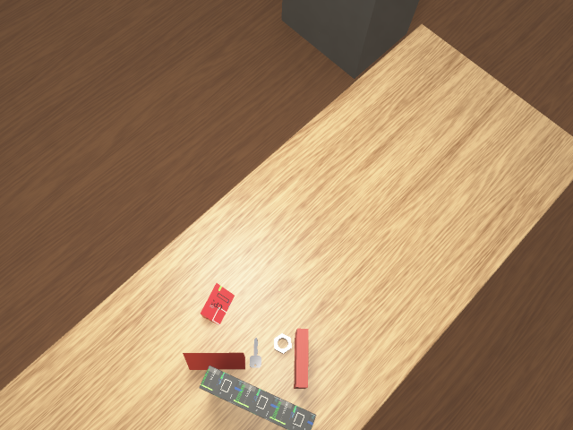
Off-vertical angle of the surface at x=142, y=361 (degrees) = 90
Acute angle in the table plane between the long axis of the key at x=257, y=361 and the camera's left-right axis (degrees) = 89
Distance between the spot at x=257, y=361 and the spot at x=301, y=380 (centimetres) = 11
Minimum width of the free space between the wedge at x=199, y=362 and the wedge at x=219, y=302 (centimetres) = 6
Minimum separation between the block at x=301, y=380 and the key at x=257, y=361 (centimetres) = 6
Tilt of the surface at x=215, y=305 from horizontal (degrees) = 48
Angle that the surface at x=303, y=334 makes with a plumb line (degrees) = 90
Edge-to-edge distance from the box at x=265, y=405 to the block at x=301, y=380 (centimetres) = 3
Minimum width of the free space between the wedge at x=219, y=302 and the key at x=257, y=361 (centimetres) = 7
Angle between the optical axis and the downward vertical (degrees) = 21
